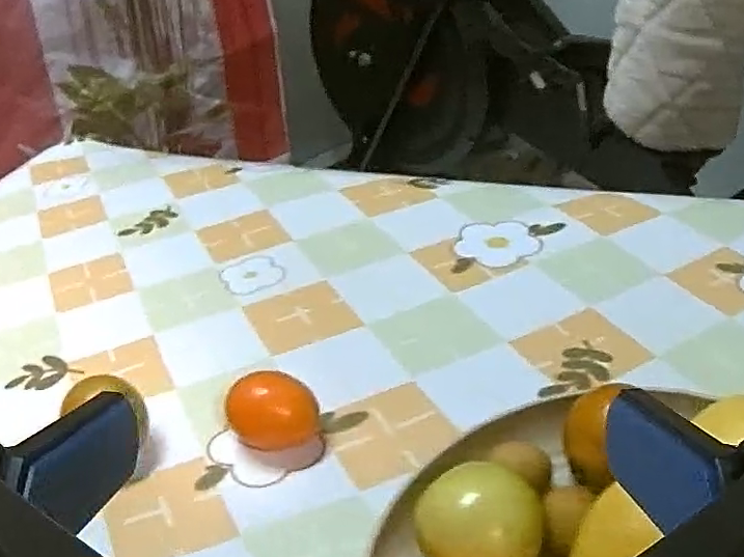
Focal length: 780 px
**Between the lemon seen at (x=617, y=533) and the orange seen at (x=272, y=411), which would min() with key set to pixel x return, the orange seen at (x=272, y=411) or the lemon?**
The orange

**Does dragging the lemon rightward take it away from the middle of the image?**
Yes

